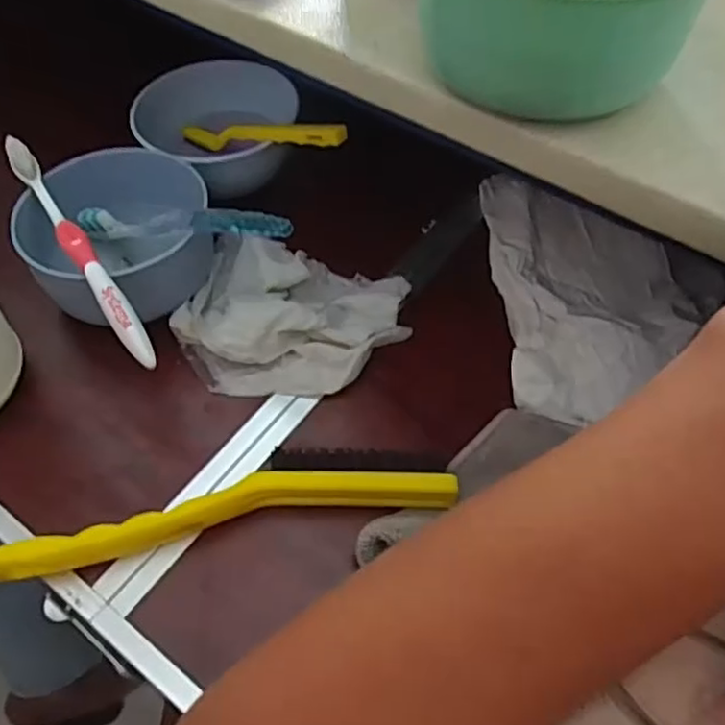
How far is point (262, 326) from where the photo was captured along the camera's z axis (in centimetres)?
36.9

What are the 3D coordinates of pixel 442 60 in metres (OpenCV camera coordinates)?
(0.032, -0.120, 0.266)

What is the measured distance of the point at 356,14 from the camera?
0.317 m

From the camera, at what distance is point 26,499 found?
13.38 inches

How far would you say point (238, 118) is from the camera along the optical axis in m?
0.504

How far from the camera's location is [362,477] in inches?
13.19

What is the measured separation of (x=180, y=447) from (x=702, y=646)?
0.849 ft

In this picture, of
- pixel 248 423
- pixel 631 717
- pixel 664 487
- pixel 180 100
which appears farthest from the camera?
pixel 180 100

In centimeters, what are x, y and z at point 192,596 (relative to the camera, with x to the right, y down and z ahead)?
(-8.0, 11.0, 31.9)

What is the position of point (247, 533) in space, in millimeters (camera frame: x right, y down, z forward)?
(-57, 84, 333)

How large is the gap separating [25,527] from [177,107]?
1.007 ft

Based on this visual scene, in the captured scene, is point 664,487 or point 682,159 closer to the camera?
point 664,487

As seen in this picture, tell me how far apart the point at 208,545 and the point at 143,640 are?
0.164ft

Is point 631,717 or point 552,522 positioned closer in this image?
point 552,522

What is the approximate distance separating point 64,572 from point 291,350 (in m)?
0.160

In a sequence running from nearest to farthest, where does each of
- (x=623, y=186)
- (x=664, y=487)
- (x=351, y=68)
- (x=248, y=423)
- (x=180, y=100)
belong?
(x=664, y=487), (x=623, y=186), (x=351, y=68), (x=248, y=423), (x=180, y=100)

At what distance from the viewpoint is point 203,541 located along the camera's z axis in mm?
333

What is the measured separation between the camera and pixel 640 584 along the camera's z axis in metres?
0.149

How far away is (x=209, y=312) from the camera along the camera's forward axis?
40.0 centimetres

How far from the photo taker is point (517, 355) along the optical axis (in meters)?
0.377

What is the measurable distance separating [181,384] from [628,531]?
283 millimetres
